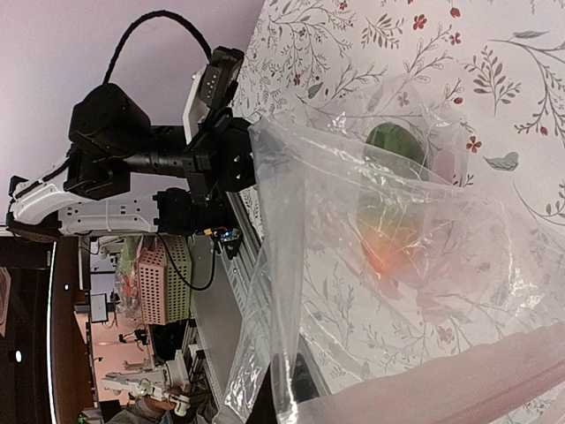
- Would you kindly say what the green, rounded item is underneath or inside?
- Clear plastic
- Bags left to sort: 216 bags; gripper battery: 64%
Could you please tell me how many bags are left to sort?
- 216 bags
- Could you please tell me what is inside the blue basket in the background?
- The basket in the background is actually pink, and it seems to hold some plastic-wrapped items.
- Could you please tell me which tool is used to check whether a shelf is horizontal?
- A spirit level
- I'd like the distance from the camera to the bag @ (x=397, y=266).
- 22.6cm
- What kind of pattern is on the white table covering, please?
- Leafy sprigs with small red flowers
